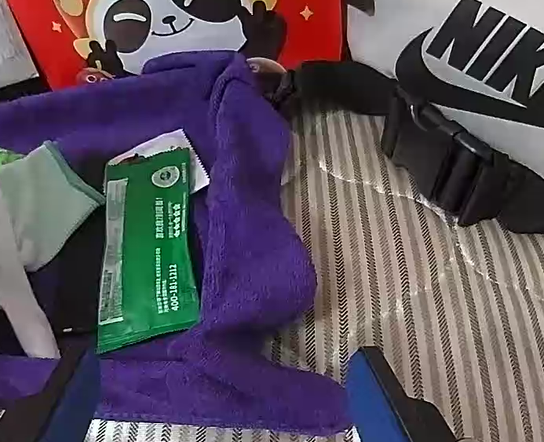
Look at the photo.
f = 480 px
Query: Tell me the distance from the viewpoint to pixel (x=257, y=139).
Result: 264 millimetres
Query: Judging from the image, how far is pixel (x=482, y=33) from pixel (x=149, y=394)?
Result: 230 millimetres
Query: I'd like the distance from the camera to pixel (x=482, y=33).
Result: 215 millimetres
Query: Please tell me the depth of pixel (x=166, y=217) as seen from the camera.
Result: 261 millimetres
Query: Of pixel (x=267, y=260) and pixel (x=128, y=175), is the latter farther from the camera?
Result: Yes
Query: Tell me how far into the scene pixel (x=71, y=6) sits, measured from the camera.
Result: 284 millimetres
Query: Give me the range from the camera to pixel (x=149, y=394).
Result: 183 millimetres
